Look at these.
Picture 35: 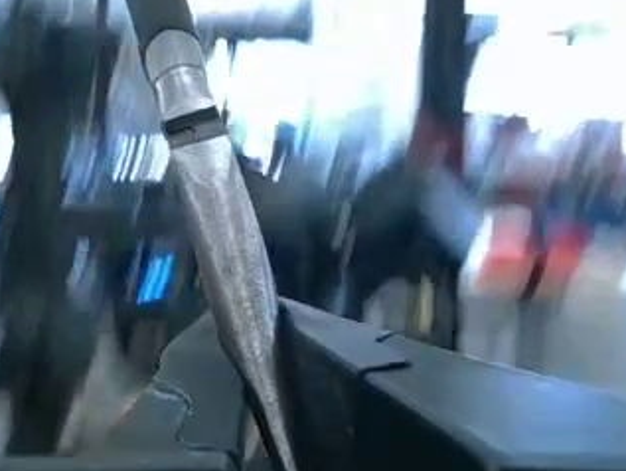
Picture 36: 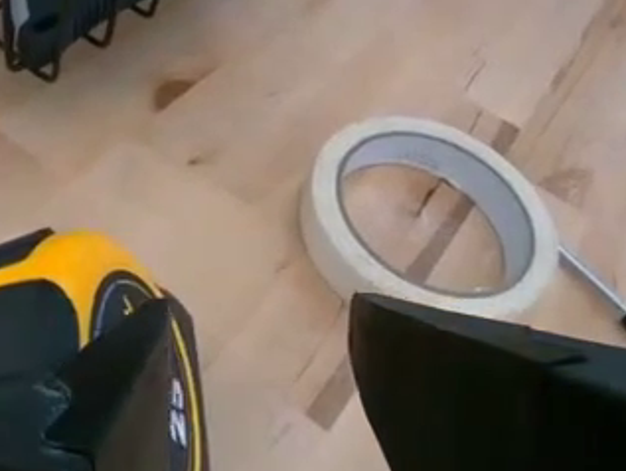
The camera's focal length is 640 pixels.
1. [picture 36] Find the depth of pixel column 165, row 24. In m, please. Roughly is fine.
0.31
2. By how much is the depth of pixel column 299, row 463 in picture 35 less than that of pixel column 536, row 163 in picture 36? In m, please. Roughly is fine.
0.24
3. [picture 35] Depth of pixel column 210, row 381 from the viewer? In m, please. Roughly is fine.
0.07
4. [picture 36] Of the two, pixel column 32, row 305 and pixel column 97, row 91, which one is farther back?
pixel column 97, row 91
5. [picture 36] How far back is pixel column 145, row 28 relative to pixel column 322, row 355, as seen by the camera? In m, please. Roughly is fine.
0.07
